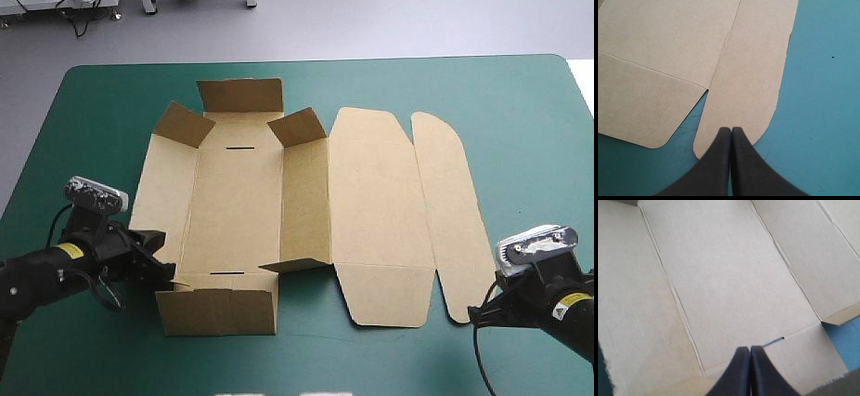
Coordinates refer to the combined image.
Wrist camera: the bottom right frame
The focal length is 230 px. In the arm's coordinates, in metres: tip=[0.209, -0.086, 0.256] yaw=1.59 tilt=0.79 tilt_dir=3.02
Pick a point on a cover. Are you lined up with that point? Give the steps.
Cover: pixel (856, 308)
Where the gripper would land if it went straight down: (729, 389)
Error right in the picture ≈ 0.170 m
Error up in the picture ≈ 0.099 m
Picture right, in the arm's axes = (cos(yaw), sin(yaw)) = (cos(1.59), sin(1.59)) = (-0.019, 1.000)
Picture up, in the arm's axes = (-sin(yaw), cos(yaw)) = (-1.000, -0.019)
Move = error right × picture right + error up × picture up = 0.170 × (-0.019, 1.000) + 0.099 × (-1.000, -0.019) = (-0.102, 0.168) m
Goal = tip + move = (0.209, -0.086) + (-0.102, 0.168) = (0.107, 0.082) m
Length of the move = √((-0.102)² + 0.168²) = 0.197 m
Lined up (within 0.02 m)? 0.197 ≥ 0.02, so no
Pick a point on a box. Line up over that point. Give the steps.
Box: pixel (730, 271)
Where the gripper would land if it went straight down: (729, 389)
Error right in the picture ≈ 0.001 m
Error up in the picture ≈ 0.169 m
Picture right, in the arm's axes = (cos(yaw), sin(yaw)) = (cos(1.59), sin(1.59)) = (-0.019, 1.000)
Picture up, in the arm's axes = (-sin(yaw), cos(yaw)) = (-1.000, -0.019)
Move = error right × picture right + error up × picture up = 0.001 × (-0.019, 1.000) + 0.169 × (-1.000, -0.019) = (-0.169, -0.002) m
Goal = tip + move = (0.209, -0.086) + (-0.169, -0.002) = (0.040, -0.088) m
Length of the move = √((-0.169)² + (-0.002)²) = 0.169 m
Lined up already (within 0.02 m)? 0.169 ≥ 0.02, so no
